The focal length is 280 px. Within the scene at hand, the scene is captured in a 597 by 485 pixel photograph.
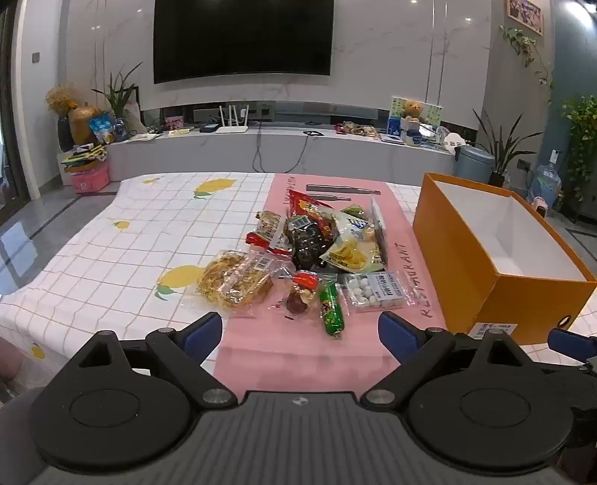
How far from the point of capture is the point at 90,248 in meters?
0.405

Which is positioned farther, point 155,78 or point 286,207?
point 155,78

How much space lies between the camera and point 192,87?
159.5 centimetres

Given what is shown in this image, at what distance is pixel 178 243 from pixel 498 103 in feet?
7.479

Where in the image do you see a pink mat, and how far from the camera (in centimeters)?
(298,354), 28.0 centimeters

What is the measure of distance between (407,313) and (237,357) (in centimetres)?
21.3

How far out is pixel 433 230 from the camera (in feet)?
1.292

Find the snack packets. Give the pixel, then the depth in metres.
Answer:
(317, 254), 0.382 metres

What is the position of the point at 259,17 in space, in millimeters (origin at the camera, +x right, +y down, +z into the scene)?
(-254, -1409, 1248)

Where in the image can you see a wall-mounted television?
(243, 37)

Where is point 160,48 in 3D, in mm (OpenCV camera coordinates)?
(-950, -1348, 1331)

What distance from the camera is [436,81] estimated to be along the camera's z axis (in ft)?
4.890

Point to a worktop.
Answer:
(93, 261)

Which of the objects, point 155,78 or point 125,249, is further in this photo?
point 155,78

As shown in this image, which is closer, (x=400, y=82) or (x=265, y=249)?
(x=265, y=249)

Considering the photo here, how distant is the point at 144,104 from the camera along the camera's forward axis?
1650 mm

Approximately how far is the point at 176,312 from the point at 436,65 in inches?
80.17

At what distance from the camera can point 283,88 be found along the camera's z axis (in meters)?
1.608

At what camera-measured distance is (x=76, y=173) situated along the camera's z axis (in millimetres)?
1511

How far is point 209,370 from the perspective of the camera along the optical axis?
0.255 metres

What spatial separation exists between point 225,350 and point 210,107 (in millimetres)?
1873
